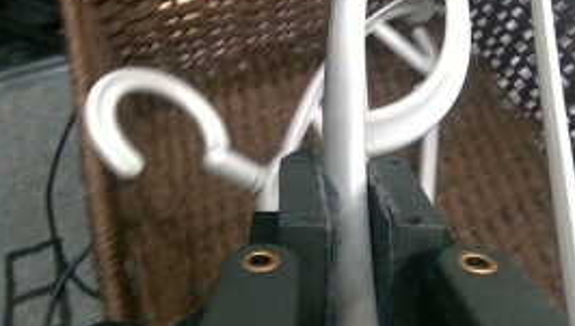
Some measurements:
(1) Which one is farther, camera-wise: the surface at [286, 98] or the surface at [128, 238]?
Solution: the surface at [286, 98]
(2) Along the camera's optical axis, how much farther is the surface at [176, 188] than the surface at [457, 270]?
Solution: 23.4 centimetres
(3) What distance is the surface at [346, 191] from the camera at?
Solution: 9.5 centimetres
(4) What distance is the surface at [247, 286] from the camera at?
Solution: 6.6 centimetres
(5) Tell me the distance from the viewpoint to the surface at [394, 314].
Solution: 8.0 centimetres
